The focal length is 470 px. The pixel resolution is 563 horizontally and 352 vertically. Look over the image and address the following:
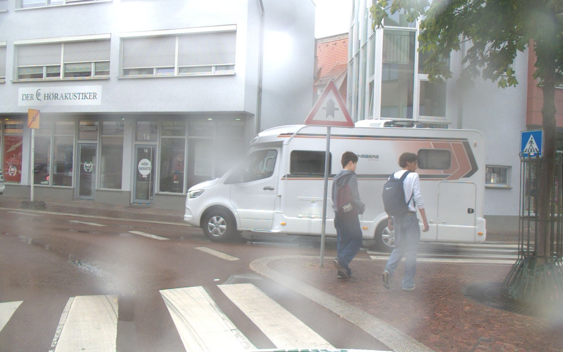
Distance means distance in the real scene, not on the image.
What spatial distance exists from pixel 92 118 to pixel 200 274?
13.0 m

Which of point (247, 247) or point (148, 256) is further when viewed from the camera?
point (247, 247)

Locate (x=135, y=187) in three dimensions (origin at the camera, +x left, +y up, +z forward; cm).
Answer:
(575, -50, 1813)

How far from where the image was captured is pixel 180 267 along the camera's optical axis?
759 centimetres

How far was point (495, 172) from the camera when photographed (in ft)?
33.2

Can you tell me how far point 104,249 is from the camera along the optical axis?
906 cm

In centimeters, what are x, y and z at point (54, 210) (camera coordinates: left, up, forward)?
(771, -118, 1578)

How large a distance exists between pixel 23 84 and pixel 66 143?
14.5 ft

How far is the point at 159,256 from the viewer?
8.44 metres

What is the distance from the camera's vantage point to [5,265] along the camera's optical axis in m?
7.43

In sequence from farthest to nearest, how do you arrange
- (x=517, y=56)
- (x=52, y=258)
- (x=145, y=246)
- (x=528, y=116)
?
(x=528, y=116)
(x=145, y=246)
(x=52, y=258)
(x=517, y=56)

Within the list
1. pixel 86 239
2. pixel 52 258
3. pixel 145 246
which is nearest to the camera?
pixel 52 258

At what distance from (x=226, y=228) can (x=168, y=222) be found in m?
4.40

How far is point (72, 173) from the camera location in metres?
19.5

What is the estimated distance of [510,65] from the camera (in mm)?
7748

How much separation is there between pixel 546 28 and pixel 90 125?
62.1 ft

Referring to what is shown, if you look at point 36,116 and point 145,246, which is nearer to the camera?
point 145,246

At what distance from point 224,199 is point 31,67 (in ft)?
40.9

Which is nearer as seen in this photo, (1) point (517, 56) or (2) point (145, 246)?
(1) point (517, 56)

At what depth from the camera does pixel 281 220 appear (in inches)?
421

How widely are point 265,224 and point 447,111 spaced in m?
8.75

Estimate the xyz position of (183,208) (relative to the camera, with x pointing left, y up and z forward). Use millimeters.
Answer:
(3754, -1230, 17299)

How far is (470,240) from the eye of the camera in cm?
1015
